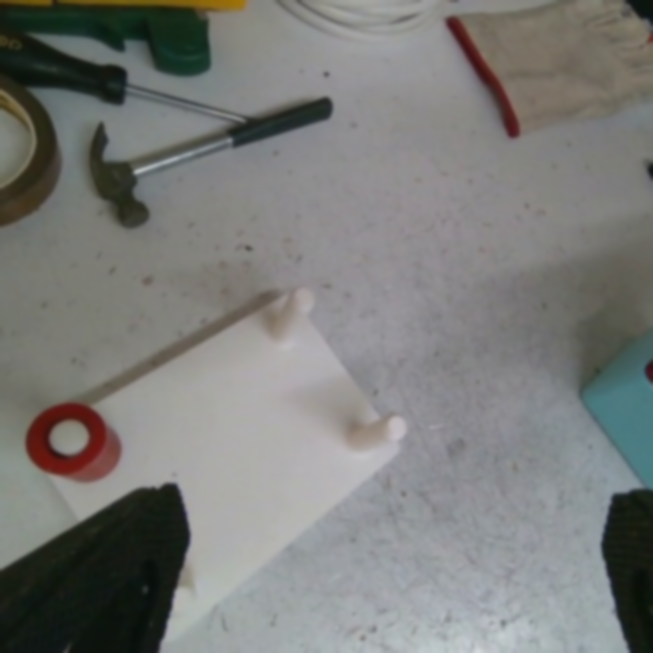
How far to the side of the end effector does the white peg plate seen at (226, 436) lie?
9.7 cm to the left
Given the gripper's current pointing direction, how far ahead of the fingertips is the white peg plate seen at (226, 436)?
16.6 cm
